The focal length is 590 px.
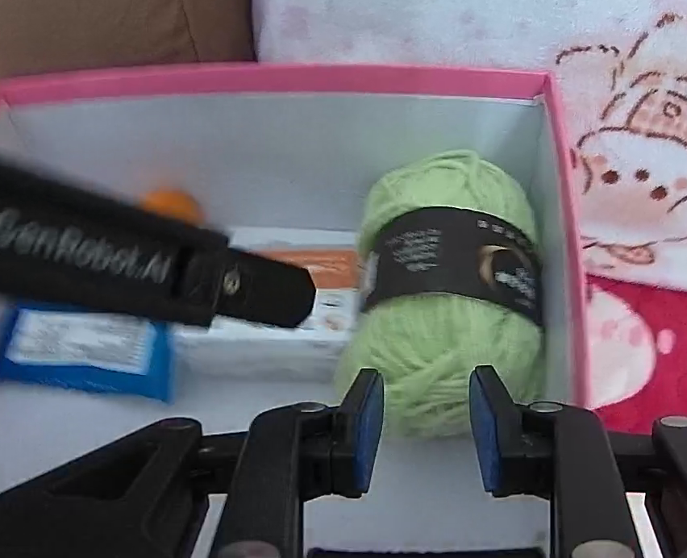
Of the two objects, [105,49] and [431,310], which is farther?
[105,49]

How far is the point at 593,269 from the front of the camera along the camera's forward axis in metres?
0.285

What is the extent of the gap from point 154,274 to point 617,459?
7.5 cm

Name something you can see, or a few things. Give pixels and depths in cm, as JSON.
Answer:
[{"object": "yarn ball", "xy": [453, 326], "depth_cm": 20.1}, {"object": "box", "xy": [268, 79], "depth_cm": 24.8}]

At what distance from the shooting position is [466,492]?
9.15 inches

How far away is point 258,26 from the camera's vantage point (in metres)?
0.281

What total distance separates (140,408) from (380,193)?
0.494ft

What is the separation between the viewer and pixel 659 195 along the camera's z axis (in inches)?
9.63

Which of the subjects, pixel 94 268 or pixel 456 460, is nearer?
pixel 94 268

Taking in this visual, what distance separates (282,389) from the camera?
26.6 centimetres

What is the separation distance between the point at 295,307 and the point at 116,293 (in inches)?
2.62

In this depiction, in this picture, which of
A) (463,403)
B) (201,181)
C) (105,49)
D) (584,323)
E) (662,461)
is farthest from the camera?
(201,181)

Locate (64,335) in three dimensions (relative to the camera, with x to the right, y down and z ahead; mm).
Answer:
(-141, 29, 280)

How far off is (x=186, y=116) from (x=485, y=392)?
211 mm

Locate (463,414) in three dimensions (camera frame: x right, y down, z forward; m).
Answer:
(0.042, 0.049, 0.208)

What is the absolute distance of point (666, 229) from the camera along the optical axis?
257 mm

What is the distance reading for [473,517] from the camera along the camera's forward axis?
0.741ft

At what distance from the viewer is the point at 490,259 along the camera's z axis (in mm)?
216
